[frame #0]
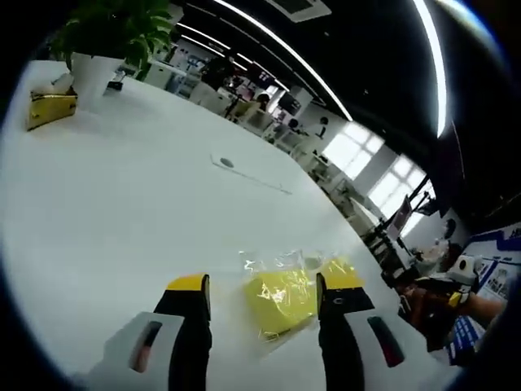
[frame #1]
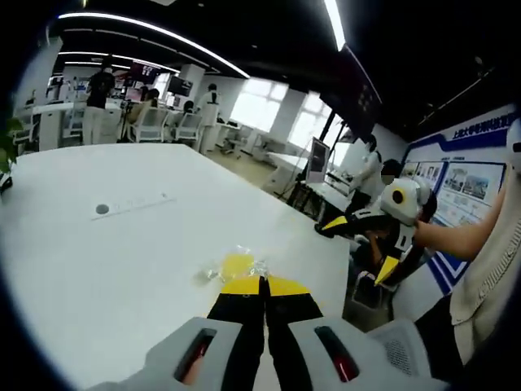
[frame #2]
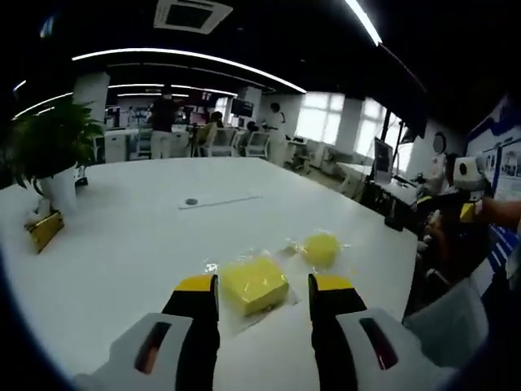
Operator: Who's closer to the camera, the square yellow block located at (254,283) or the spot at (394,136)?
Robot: the square yellow block located at (254,283)
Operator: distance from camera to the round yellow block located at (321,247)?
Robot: about 0.34m
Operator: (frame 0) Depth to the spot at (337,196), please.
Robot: about 4.71m
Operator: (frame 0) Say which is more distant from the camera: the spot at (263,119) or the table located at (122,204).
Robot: the spot at (263,119)
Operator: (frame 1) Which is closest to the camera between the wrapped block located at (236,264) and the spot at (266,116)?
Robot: the wrapped block located at (236,264)
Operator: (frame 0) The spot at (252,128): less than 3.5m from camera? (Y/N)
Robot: Y
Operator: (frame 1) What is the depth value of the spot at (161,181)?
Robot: about 0.54m
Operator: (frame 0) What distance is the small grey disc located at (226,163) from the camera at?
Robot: about 0.44m
